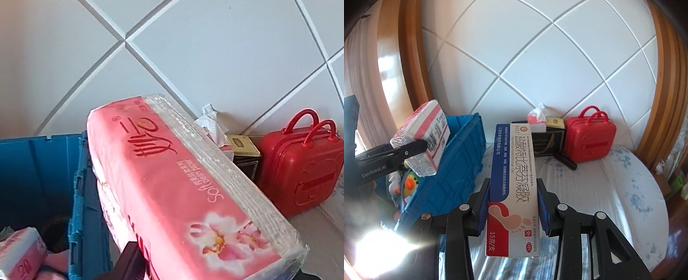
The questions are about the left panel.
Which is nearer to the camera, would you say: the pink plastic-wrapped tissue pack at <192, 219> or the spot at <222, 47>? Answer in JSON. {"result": "pink plastic-wrapped tissue pack at <192, 219>"}
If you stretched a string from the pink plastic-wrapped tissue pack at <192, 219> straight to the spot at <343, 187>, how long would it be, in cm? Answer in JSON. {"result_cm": 110.5}
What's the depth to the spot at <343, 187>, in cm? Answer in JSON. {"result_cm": 95.9}
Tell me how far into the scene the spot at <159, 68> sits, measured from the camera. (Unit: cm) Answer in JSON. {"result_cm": 67.5}
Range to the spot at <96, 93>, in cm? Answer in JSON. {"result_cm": 66.6}
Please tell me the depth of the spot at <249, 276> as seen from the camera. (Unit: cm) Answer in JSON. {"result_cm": 7.3}
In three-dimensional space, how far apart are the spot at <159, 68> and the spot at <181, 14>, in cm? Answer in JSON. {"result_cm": 14.3}
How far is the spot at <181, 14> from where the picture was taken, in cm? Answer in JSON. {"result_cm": 62.3}
